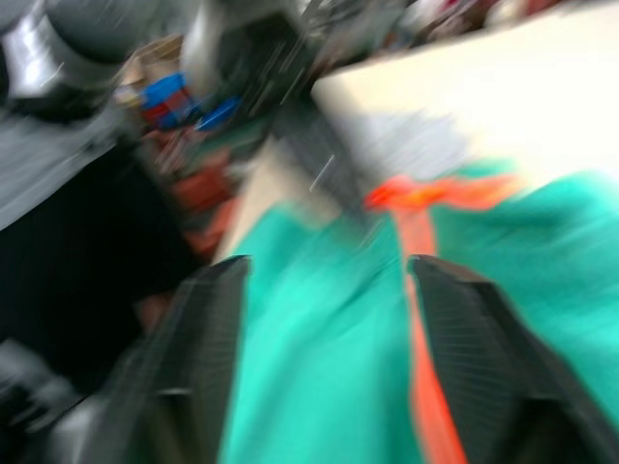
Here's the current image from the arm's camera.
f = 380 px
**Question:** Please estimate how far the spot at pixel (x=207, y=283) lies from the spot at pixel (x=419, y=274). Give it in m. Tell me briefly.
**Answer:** About 0.059 meters.

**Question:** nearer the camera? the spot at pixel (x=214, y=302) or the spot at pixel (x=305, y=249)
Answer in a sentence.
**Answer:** It looks like the spot at pixel (x=214, y=302) is nearer.

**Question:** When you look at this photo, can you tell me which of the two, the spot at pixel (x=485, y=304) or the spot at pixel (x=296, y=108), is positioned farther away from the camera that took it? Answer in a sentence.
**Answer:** The spot at pixel (x=296, y=108) lies farther out.

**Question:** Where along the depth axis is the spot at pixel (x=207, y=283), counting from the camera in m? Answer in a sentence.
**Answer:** I'd estimate 0.077 meters.

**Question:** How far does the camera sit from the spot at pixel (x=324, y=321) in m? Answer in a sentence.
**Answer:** The camera is 0.200 meters from the spot at pixel (x=324, y=321).

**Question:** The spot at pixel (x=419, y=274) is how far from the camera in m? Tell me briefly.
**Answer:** Estimated at 0.105 meters.

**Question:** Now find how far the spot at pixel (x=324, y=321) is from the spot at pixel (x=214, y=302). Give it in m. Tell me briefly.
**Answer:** About 0.135 meters.

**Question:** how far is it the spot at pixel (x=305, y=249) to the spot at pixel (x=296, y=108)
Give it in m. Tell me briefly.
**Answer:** ~0.108 meters

